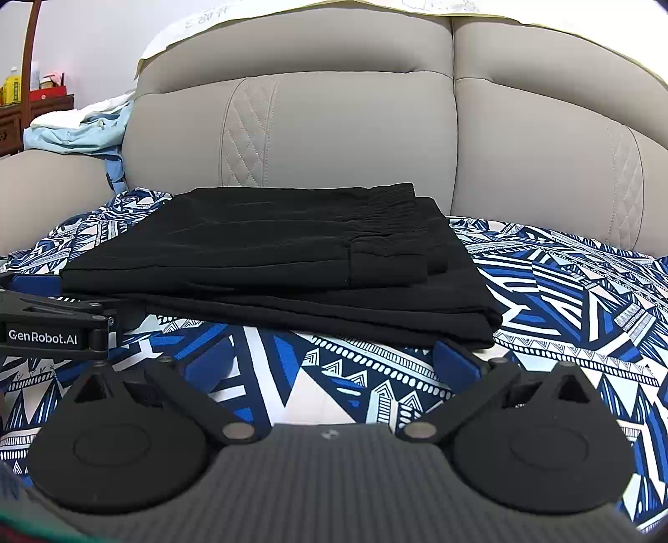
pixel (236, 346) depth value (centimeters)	15.8
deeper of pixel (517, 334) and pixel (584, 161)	pixel (584, 161)
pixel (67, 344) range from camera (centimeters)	10.7
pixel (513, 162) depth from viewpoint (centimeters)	40.8
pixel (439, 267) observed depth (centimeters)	20.0
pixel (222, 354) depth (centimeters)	13.0
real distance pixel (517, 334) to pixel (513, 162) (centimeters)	36.0
